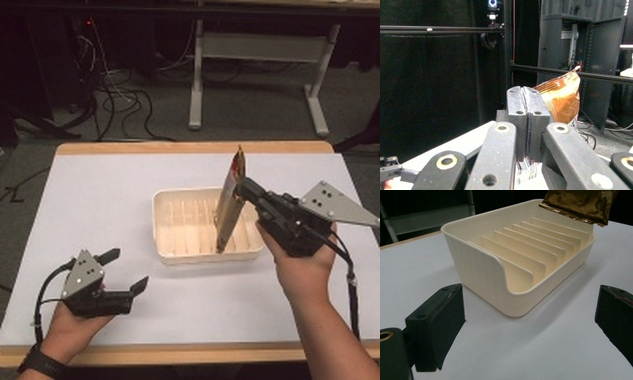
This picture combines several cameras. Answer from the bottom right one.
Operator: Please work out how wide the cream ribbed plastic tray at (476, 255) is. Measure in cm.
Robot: 23.6
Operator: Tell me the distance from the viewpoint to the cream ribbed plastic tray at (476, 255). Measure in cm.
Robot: 19.8
